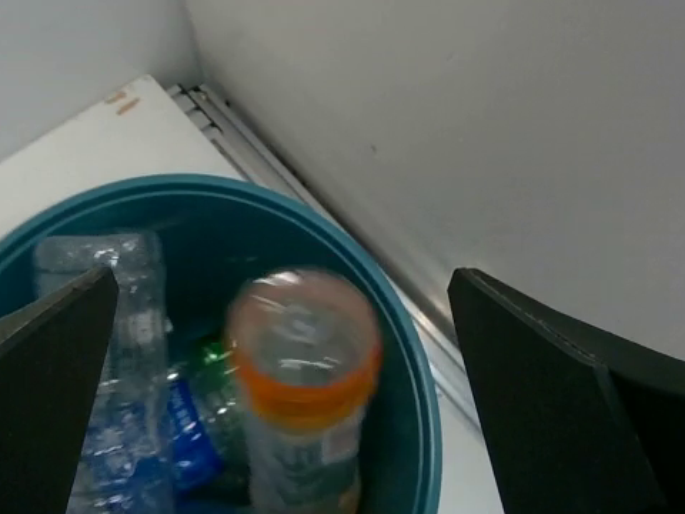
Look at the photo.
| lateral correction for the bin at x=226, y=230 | left |
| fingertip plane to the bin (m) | 0.126 |
